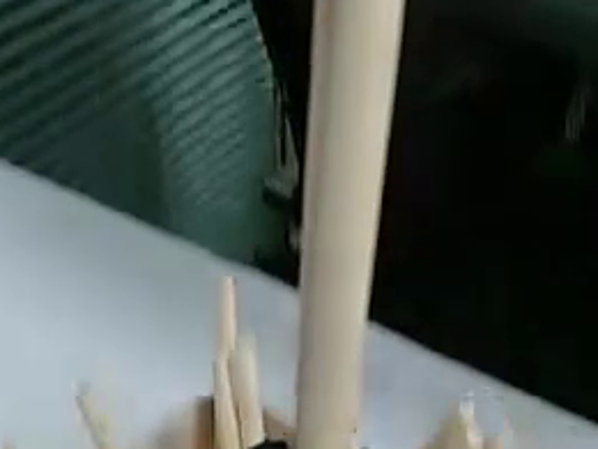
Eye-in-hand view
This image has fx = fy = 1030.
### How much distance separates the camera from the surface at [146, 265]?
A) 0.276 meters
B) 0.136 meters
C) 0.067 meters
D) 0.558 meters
D) 0.558 meters

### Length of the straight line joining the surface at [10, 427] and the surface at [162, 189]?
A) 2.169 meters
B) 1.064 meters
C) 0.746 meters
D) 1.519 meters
C) 0.746 meters

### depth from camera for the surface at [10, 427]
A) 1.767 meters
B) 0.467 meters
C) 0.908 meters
B) 0.467 meters

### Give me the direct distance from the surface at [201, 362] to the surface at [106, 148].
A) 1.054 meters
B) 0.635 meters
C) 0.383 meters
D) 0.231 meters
B) 0.635 meters

